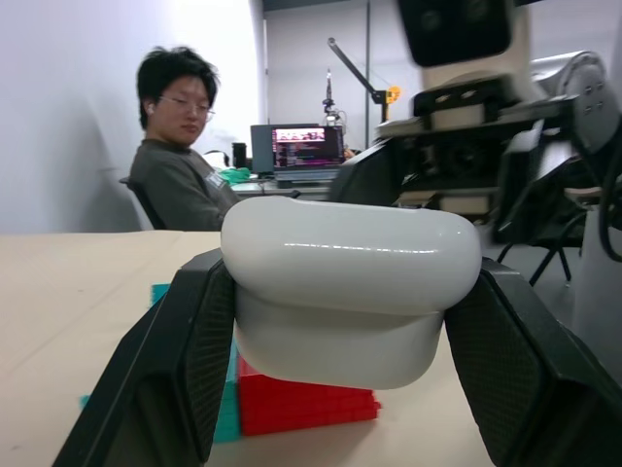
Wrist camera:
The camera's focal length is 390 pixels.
How far does the spot at pixel (306, 308) lie from the point of view of this shot?
[A] 17.0 centimetres
[B] 8.2 centimetres
B
How far away does the spot at pixel (444, 42) sit from the point where this was shot?
[A] 58.5 centimetres
[B] 15.6 centimetres
[C] 24.2 centimetres
[D] 37.6 centimetres
B
Can you tell how far the spot at pixel (526, 282) is from the camera?
[A] 7.5 centimetres
[B] 10.8 centimetres
A
In this picture, how far from the camera is the spot at pixel (489, 42)?
[A] 8.9 centimetres
[B] 25.7 centimetres
[C] 15.1 centimetres
C
Say which is more distant from the camera: the spot at pixel (462, 49) or the spot at pixel (333, 233).
[A] the spot at pixel (462, 49)
[B] the spot at pixel (333, 233)
A
